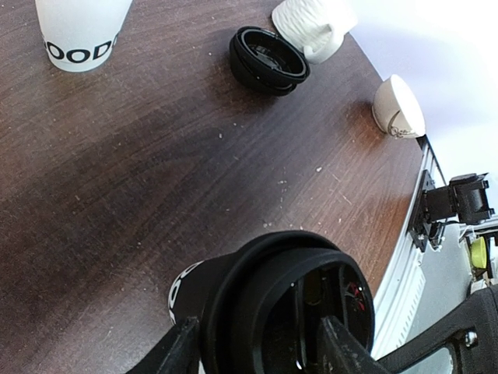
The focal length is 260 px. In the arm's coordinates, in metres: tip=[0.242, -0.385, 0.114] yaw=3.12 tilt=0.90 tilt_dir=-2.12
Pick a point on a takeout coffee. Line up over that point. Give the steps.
Takeout coffee: pixel (234, 305)
Going straight down, the gripper lands at: (182, 303)
Offset right in the image ≈ -0.009 m (measured parallel to the ground, though from here the point appears right of the landing spot)
Offset up in the image ≈ 0.010 m
Image right, in the arm's axes = (cos(yaw), sin(yaw)) = (cos(3.12), sin(3.12)) = (-1.000, 0.022)
Image up, in the arm's axes = (-sin(yaw), cos(yaw)) = (-0.022, -1.000)
Move = offset right × image right + offset up × image up = -0.009 × (-1.000, 0.022) + 0.010 × (-0.022, -1.000) = (0.009, -0.010) m
New position = tip + move = (0.242, -0.385) + (0.009, -0.010) = (0.251, -0.395) m
Length of the move = √(0.009² + (-0.010)²) = 0.013 m
Lined up already (within 0.02 m)? 0.013 < 0.02, so yes
